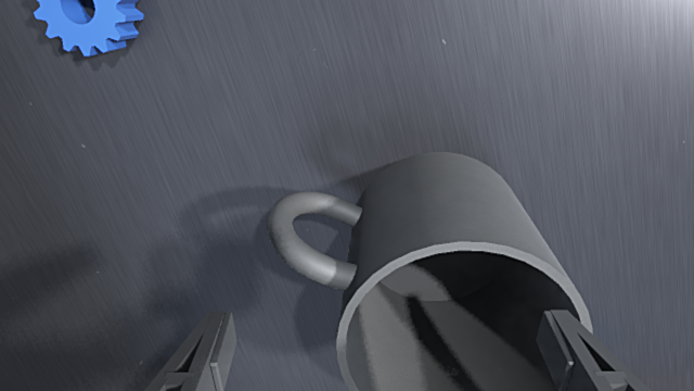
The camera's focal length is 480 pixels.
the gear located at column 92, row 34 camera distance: 20.2 centimeters
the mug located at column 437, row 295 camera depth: 25.4 centimeters
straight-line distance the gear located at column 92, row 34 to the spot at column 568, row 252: 24.3 centimeters
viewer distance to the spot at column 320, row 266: 16.6 centimeters
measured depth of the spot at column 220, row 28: 21.3 centimeters
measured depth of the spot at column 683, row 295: 24.9 centimeters
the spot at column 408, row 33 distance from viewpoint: 20.9 centimeters
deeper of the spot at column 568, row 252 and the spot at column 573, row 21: the spot at column 568, row 252
